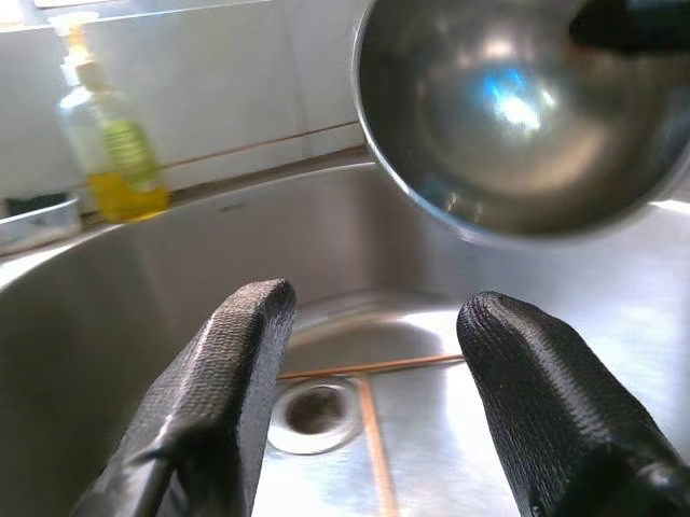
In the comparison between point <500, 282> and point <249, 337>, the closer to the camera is point <249, 337>.
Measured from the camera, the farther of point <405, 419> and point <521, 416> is point <405, 419>.
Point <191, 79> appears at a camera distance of 0.473 m.
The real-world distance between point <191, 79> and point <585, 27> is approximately 0.408 m.
